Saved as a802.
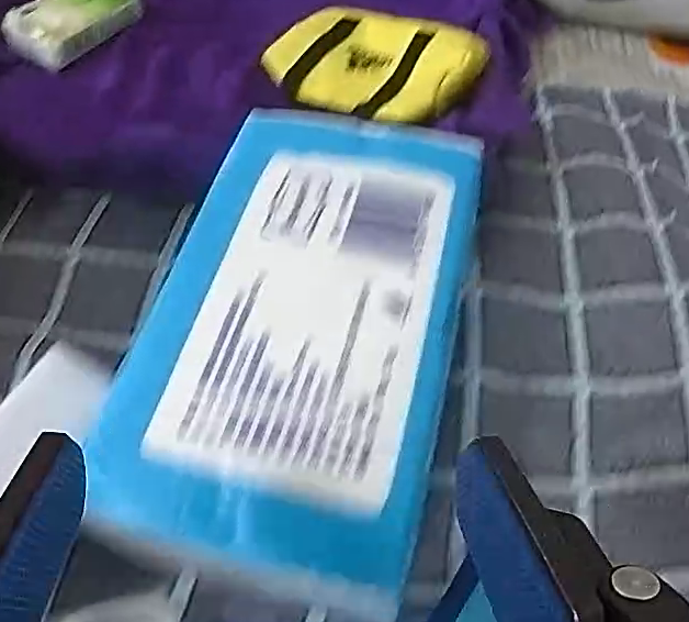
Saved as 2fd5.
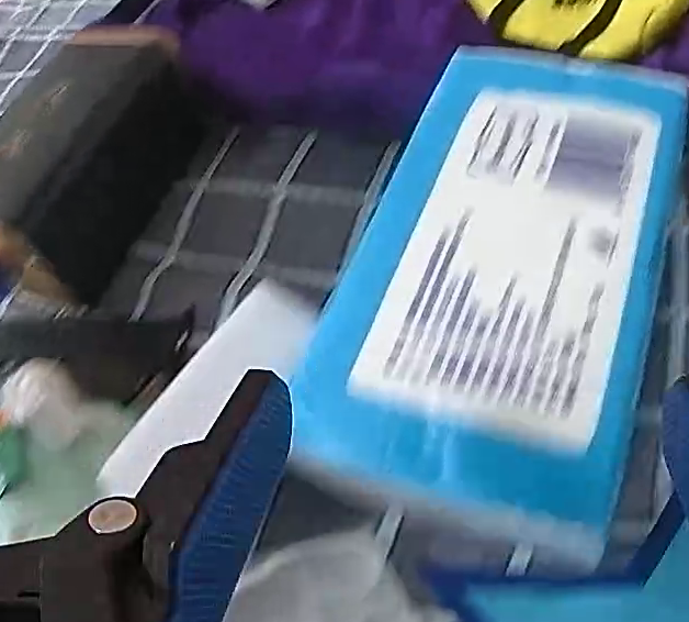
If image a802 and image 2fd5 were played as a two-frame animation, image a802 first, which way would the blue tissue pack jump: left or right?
right
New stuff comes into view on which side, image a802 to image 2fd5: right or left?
left
